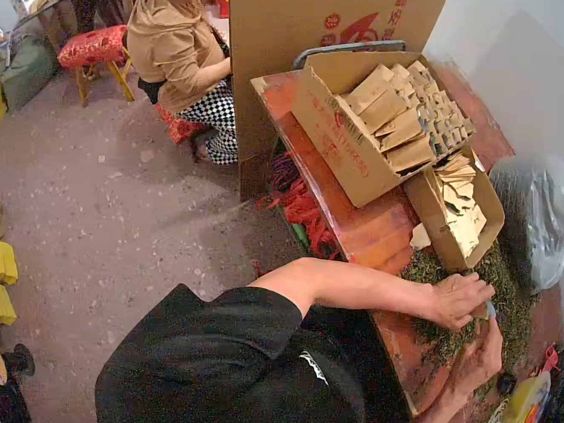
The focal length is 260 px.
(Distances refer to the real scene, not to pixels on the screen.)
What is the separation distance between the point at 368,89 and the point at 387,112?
68mm

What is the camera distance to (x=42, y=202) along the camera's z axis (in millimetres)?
1073

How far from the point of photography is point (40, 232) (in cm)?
100.9

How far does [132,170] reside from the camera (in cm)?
123.2

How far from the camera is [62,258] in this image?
3.272 ft

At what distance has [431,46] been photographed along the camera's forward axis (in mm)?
757

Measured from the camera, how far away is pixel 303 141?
50.7cm

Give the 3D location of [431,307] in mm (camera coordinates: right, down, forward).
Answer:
(240, 153, 343)

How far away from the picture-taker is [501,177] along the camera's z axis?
0.543 metres

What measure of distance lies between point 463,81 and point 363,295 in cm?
108.0

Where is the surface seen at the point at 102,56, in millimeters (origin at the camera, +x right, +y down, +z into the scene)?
(-958, -838, 959)

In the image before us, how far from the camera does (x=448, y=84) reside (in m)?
0.856

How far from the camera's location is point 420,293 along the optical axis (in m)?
0.356

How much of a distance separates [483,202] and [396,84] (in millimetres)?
356

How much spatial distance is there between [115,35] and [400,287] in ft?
5.159

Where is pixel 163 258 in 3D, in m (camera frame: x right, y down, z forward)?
(-0.559, 0.227, 1.130)

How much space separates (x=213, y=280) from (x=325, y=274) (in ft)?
3.000

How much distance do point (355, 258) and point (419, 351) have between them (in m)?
0.239
